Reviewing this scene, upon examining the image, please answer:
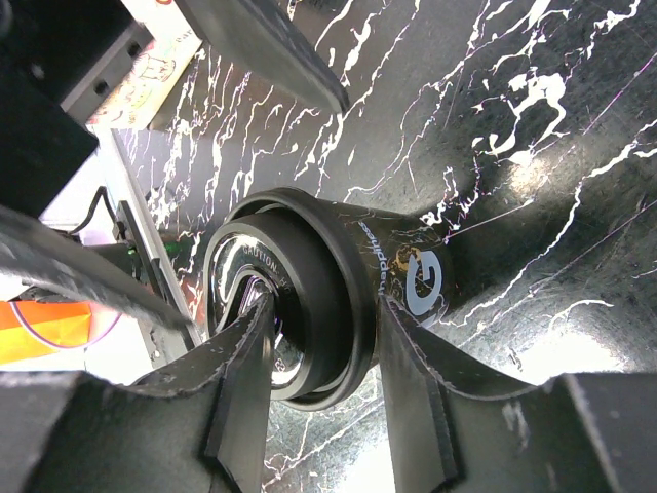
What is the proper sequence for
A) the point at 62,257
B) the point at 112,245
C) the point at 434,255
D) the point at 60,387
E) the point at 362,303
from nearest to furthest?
the point at 60,387, the point at 62,257, the point at 362,303, the point at 434,255, the point at 112,245

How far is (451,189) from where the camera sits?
21.0 cm

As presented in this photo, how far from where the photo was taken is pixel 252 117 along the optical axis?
339mm

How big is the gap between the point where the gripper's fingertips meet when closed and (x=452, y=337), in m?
0.10

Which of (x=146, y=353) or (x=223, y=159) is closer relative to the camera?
(x=223, y=159)

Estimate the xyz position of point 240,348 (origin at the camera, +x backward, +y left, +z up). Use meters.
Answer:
(-0.092, 0.021, -0.022)

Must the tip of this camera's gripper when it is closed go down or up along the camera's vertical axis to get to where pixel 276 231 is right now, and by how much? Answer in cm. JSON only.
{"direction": "up", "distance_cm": 2.6}

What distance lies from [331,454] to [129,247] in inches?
16.03

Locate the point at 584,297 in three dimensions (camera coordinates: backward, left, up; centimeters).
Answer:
(-16.8, -10.6, -2.0)

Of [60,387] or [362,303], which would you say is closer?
[60,387]

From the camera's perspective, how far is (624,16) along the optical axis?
0.494 ft

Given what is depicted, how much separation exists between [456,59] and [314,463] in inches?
11.72

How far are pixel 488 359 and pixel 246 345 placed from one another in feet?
0.49

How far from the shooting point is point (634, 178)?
0.499 feet

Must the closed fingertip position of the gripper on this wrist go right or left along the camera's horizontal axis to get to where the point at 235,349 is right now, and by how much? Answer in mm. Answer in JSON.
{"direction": "left", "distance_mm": 20}

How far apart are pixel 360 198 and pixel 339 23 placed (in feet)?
0.38

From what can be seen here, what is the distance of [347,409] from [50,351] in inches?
32.69

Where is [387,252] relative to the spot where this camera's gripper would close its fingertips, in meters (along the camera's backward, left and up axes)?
(-0.013, -0.024, 0.019)

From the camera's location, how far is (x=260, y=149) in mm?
334

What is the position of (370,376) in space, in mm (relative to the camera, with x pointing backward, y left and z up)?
(-263, -25, -82)

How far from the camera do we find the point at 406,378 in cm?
8.5

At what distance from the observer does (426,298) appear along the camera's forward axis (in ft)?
0.60

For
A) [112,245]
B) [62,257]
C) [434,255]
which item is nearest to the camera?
[62,257]

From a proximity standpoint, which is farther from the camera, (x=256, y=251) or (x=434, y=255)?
(x=434, y=255)

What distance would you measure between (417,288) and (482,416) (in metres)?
0.13

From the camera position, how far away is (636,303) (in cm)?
15.5

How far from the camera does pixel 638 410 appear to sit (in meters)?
0.03
